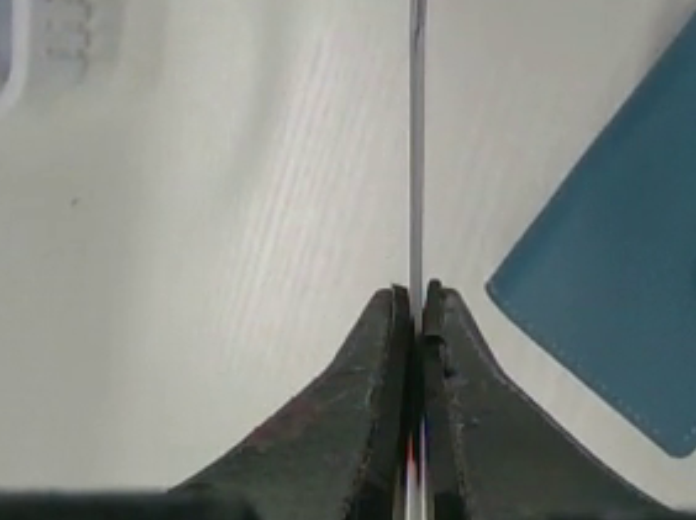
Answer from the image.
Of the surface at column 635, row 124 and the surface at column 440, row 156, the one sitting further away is the surface at column 440, row 156.
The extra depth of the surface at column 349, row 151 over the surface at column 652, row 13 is 0.05 meters.
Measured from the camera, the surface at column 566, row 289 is 0.27 meters away.
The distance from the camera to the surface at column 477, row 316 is 0.30 meters.
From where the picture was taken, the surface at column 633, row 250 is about 0.26 meters away.
